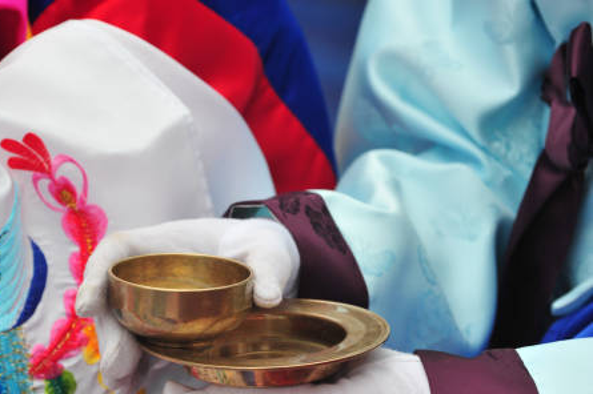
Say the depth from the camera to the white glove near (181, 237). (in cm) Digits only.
73.0
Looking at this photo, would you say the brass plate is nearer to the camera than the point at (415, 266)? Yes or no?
yes
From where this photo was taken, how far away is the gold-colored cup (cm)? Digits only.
60.5
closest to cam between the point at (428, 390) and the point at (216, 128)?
point at (428, 390)
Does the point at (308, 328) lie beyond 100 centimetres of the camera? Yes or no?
no
